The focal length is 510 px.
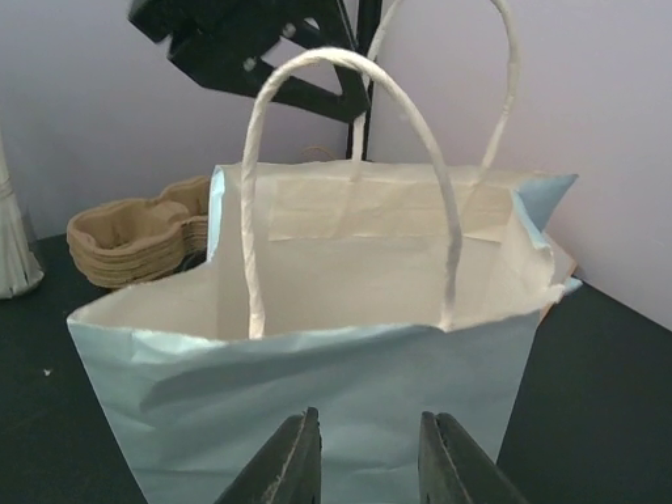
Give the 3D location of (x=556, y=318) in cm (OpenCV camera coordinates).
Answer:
(26.2, 8.0, 59.8)

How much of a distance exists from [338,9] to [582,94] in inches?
21.10

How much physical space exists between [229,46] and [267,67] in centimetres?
1.9

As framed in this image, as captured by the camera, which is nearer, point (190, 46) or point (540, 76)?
point (190, 46)

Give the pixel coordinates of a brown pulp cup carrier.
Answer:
(140,236)

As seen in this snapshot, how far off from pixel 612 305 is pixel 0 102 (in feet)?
2.599

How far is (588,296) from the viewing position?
2.094 ft

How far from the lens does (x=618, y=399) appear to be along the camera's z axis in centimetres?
49.4

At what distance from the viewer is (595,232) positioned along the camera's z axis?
0.663 m

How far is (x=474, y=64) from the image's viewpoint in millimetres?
745

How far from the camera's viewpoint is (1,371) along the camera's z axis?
19.04 inches

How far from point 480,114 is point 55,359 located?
0.633 m

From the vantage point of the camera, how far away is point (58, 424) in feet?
1.430

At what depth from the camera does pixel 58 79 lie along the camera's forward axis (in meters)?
0.659

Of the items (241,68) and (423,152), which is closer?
(241,68)

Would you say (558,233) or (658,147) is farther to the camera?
(558,233)

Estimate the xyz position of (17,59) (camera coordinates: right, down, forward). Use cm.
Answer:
(-37.9, -22.9, 62.4)

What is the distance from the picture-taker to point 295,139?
0.934 meters

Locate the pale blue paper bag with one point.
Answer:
[336,377]
